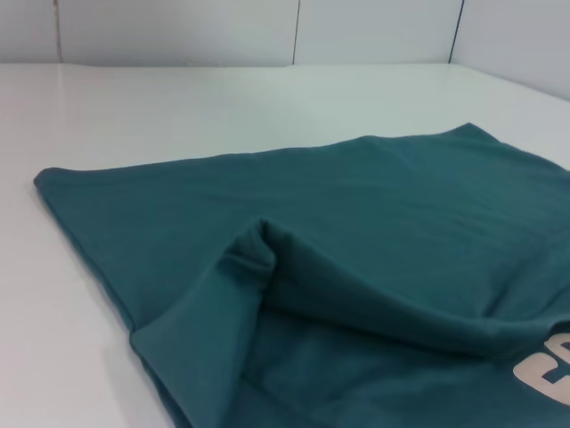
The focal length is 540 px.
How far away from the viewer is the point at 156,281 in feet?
1.123

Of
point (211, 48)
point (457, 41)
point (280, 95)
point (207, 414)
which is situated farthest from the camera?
point (457, 41)

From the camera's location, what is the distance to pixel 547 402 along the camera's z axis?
0.924 feet

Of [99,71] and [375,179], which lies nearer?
[375,179]

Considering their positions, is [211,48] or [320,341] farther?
[211,48]

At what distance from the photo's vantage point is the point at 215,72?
889mm

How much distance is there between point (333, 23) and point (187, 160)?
1.935ft

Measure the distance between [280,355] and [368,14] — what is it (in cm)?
88.6

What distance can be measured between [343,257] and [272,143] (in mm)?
246

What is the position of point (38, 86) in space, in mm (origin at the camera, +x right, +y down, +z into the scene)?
(-314, -171, 716)

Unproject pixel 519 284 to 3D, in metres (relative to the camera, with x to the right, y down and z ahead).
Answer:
(0.169, 0.047, 0.385)

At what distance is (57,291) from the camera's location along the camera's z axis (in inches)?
12.93

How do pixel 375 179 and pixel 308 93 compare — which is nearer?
pixel 375 179

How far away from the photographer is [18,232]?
385 millimetres

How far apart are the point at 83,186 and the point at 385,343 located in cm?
28.4

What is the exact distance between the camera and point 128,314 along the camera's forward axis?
313mm

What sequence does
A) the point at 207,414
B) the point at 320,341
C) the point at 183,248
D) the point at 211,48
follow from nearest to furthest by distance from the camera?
the point at 207,414, the point at 320,341, the point at 183,248, the point at 211,48

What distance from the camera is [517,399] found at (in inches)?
11.08

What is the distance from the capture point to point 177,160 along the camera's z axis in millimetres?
530

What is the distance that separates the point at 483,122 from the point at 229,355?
2.035 feet

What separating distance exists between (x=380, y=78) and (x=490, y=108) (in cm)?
20.8

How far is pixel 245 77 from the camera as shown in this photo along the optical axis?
88.4cm

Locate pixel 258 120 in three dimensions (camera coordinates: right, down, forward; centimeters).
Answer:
(-2.5, -12.1, 68.0)
